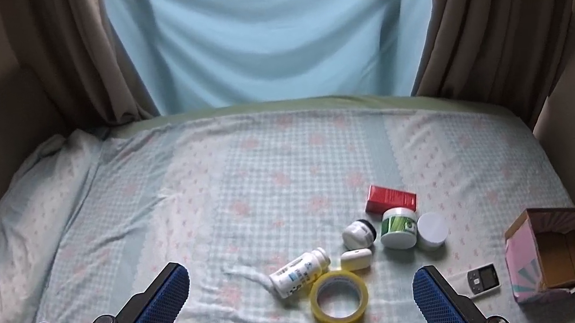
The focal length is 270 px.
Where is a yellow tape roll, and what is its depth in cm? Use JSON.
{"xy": [338, 300], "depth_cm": 44.5}
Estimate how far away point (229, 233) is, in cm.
54.5
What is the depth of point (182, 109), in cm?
109.1
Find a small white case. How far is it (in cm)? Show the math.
Position in the image: (357, 259)
Opposite edges: (340, 263), (372, 258)
Size in the image = sqrt((372 - 340)^2 + (263 - 258)^2) = 32 px
Actual size ≈ 5.9 cm
Distance = focal length * actual size / size in the image = 270 * 5.9 / 32 = 49.8 cm
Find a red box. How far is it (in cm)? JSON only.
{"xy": [390, 200], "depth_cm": 52.5}
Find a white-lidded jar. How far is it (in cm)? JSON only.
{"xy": [432, 231], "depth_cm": 47.2}
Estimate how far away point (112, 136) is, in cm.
80.5
